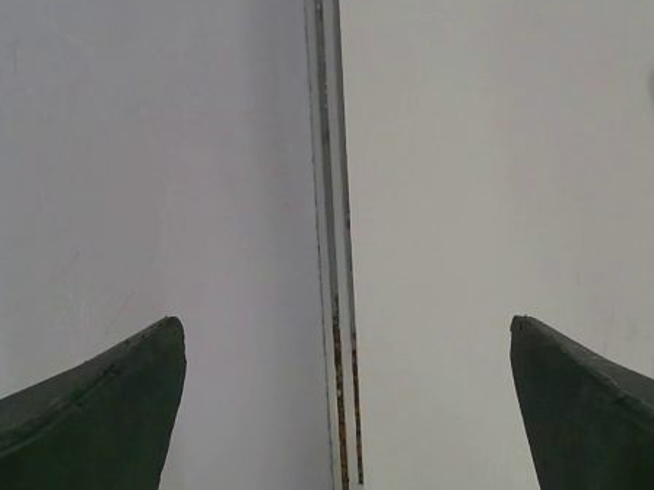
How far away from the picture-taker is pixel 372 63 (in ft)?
1.45

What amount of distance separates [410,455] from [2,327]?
320 mm

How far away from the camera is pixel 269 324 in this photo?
1.627 feet

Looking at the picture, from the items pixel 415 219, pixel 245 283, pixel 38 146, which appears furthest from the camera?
pixel 245 283

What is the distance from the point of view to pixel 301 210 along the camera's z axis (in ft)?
1.73

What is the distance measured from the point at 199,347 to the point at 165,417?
1.009 feet

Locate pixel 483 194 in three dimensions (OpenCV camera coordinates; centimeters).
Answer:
(11.3, -3.6, 40.6)

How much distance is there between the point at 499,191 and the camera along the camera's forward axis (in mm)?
398

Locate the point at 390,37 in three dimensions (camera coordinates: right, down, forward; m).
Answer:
(0.048, -0.157, 0.431)

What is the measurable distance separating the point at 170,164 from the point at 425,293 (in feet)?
0.70

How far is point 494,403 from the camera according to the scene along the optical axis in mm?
421

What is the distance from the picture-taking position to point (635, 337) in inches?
14.11

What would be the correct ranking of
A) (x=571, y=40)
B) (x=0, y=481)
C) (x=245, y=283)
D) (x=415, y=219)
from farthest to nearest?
(x=245, y=283)
(x=415, y=219)
(x=571, y=40)
(x=0, y=481)

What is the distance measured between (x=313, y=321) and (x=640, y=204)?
305mm

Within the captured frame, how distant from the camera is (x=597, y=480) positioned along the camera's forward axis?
0.09 metres

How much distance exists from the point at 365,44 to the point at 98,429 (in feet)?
1.31

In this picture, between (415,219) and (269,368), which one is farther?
(269,368)

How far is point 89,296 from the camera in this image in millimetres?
360

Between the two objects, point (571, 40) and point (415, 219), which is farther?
point (415, 219)

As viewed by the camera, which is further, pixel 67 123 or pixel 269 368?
pixel 269 368

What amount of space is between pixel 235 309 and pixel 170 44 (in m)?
0.20

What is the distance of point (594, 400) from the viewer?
0.10 metres

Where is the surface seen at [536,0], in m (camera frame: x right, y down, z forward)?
(0.138, -0.160, 0.368)
